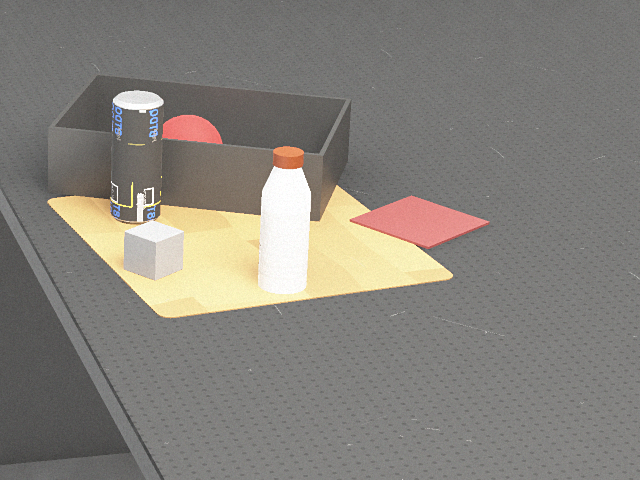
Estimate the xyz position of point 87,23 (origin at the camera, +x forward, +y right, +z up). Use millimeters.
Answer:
(3242, -310, 289)

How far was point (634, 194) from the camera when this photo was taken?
2.733 metres

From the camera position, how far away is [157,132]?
2535mm

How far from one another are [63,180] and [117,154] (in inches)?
4.55

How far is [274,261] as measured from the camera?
239.9 centimetres

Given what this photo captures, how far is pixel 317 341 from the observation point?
2310 mm

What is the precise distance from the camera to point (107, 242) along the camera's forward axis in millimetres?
2514

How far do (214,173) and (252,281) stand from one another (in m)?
0.204

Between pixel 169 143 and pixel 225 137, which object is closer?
pixel 169 143

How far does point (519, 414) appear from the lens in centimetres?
218.2

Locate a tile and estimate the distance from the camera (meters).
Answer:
(419, 222), 2.606 meters

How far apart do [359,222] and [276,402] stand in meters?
0.456

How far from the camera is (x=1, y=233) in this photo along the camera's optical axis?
362.9 cm

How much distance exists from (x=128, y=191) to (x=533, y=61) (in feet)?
2.689

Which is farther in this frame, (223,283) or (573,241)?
(573,241)

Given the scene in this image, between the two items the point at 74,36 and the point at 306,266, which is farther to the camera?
the point at 74,36

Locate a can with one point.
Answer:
(136, 157)

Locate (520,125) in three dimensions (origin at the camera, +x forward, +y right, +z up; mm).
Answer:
(2938, 243, 139)

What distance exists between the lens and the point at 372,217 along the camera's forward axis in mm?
2613
